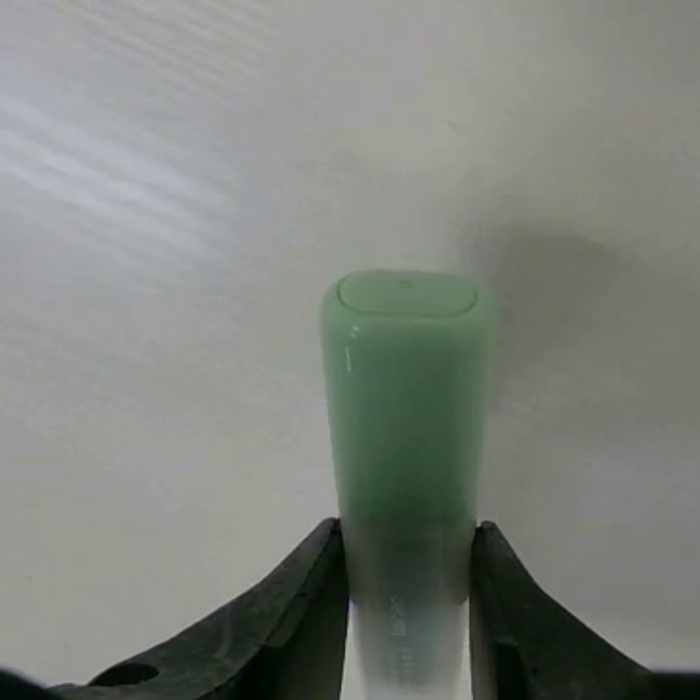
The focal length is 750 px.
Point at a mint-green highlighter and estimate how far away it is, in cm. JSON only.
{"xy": [407, 399], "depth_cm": 11.2}
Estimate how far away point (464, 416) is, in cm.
11.5
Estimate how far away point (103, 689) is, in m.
0.068
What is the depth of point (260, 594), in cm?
10.2
